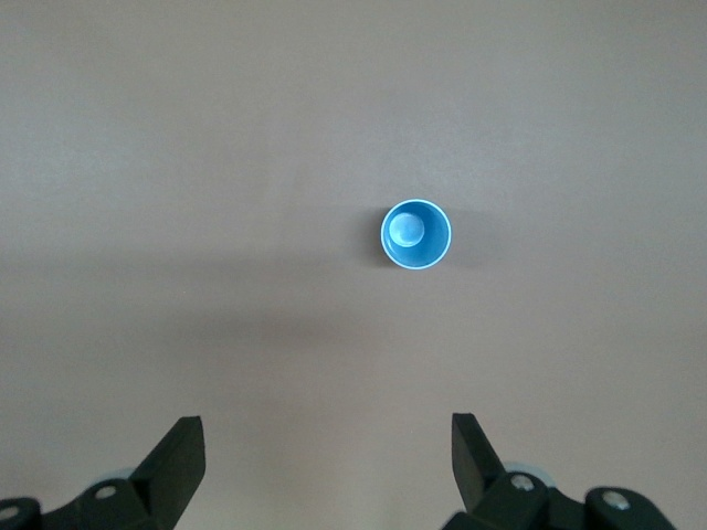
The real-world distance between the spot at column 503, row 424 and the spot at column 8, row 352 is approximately 73.2 cm.
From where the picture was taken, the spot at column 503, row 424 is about 61.8 cm away.
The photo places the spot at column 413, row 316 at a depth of 60.0 cm.
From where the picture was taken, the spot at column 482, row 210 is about 57.8 cm away.
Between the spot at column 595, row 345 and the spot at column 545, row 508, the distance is 58.4 cm.
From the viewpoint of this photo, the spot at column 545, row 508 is 9.7 cm away.
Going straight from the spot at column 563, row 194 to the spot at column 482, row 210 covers 11.1 cm.
